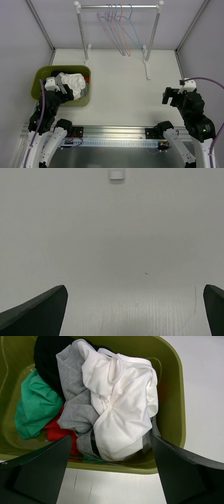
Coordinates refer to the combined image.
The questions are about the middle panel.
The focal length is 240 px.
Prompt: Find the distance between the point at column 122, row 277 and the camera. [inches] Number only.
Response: 16.8

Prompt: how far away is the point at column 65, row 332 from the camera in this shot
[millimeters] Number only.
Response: 406

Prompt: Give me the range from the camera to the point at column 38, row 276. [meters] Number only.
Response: 0.440

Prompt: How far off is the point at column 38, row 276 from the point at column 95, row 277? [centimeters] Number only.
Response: 10.2

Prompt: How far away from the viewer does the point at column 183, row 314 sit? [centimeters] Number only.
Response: 39.7

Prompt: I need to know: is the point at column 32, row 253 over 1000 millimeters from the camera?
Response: Nope

